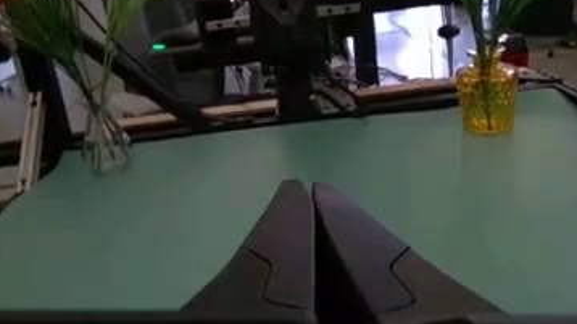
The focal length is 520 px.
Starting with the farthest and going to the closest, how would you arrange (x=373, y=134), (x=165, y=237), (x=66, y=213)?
(x=373, y=134), (x=66, y=213), (x=165, y=237)

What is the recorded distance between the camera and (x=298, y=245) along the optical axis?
0.253 feet

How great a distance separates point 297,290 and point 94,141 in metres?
0.67

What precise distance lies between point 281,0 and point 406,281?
20.12 inches

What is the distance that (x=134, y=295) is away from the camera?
42.7cm

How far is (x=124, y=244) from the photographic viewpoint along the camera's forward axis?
0.51 metres

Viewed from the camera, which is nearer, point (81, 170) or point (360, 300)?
point (360, 300)

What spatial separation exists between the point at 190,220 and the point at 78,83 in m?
0.26

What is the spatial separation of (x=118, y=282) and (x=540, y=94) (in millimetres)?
620

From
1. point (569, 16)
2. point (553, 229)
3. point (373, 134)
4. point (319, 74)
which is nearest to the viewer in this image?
point (553, 229)

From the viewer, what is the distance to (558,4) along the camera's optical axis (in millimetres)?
4708

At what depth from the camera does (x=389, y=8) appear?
1200 millimetres

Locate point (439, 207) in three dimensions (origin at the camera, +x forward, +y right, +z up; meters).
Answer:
(0.503, 0.140, -0.041)

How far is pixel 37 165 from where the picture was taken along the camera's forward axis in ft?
2.31

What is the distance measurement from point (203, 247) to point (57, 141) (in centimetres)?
39.1

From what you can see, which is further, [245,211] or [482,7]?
[482,7]

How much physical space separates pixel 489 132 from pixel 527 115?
7.5 centimetres

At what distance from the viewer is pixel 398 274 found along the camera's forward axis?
7.0cm

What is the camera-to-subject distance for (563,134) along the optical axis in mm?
621

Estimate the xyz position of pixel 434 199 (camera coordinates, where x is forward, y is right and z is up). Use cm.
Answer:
(51.7, 13.9, -3.5)

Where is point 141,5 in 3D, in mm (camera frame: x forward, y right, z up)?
(662, -193, 204)

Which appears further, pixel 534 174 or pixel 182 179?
pixel 182 179

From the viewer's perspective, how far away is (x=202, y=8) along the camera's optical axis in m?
0.56
